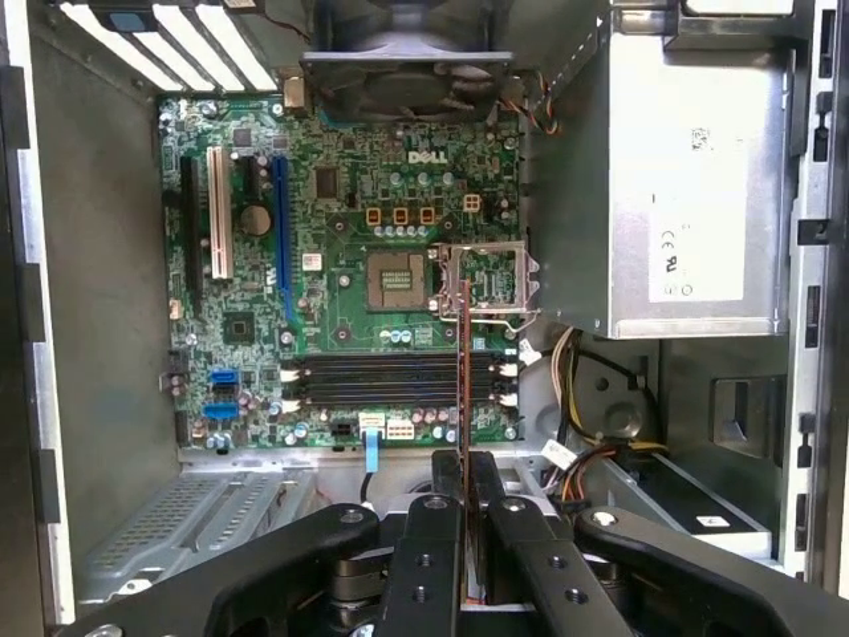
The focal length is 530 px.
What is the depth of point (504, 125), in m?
0.36
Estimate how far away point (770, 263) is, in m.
0.23
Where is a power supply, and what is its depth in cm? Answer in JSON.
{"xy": [690, 198], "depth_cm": 22.6}
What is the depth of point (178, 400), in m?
0.37
